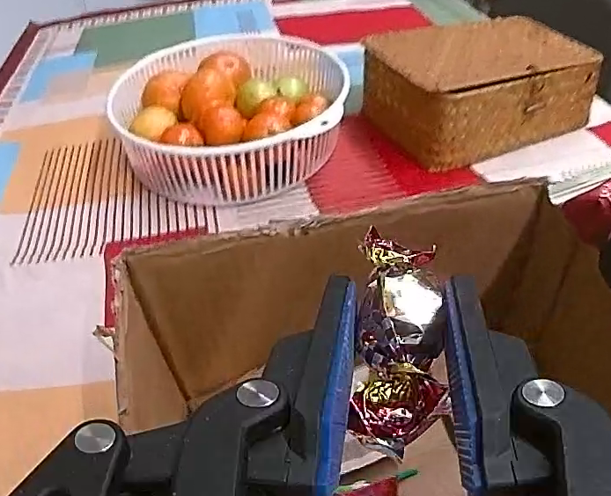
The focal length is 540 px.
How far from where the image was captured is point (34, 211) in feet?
1.689

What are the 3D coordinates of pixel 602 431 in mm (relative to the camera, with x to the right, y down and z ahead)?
(41, 28, 67)

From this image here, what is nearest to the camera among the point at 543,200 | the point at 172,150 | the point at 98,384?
the point at 543,200

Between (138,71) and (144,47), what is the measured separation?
27.3cm

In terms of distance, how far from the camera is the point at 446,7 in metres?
0.920

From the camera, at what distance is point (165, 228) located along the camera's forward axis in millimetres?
494

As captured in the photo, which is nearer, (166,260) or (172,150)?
(166,260)

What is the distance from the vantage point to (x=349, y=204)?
1.658 feet

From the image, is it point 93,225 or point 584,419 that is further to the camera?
point 93,225

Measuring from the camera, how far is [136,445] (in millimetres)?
81

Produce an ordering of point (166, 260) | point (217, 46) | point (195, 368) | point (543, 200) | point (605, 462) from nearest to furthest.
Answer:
1. point (605, 462)
2. point (166, 260)
3. point (543, 200)
4. point (195, 368)
5. point (217, 46)

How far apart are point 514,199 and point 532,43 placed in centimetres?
38.6

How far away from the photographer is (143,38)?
85.3cm

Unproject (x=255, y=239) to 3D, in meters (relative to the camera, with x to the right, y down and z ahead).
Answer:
(-0.023, -0.004, 0.256)

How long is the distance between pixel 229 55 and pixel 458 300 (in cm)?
58.1

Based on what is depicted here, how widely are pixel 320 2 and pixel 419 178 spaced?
57.4 cm

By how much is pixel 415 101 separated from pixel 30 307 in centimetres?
40.8

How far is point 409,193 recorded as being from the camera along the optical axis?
1.679 feet

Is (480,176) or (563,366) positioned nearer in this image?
(563,366)

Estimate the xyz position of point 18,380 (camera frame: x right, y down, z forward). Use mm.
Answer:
(-224, 109, 369)

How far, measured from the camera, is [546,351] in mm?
316

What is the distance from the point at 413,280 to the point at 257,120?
0.393 meters

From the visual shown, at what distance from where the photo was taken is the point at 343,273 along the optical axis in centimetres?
28.1
